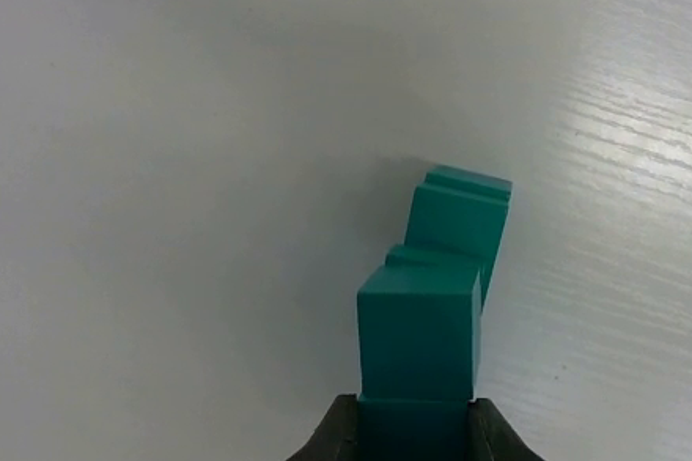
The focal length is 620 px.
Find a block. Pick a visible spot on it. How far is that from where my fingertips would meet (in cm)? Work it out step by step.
Where the fingertips would meet: pixel (416, 407), depth ~ 14.9 cm
Block: pixel (419, 310), depth ~ 13.2 cm
Forward = object depth - fingertip depth = 13.2 - 14.9 = -1.7 cm
Right of the fingertips ~ 0.1 cm
Down from the fingertips ~ -2.3 cm
Total distance = sqrt(forward**2 + right**2 + down**2) = sqrt((-1.7)**2 + 0.1**2 + (-2.3)**2) = 2.9 cm
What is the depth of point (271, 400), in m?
0.232
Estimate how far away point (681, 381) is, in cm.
20.7
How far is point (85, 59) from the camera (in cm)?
20.1
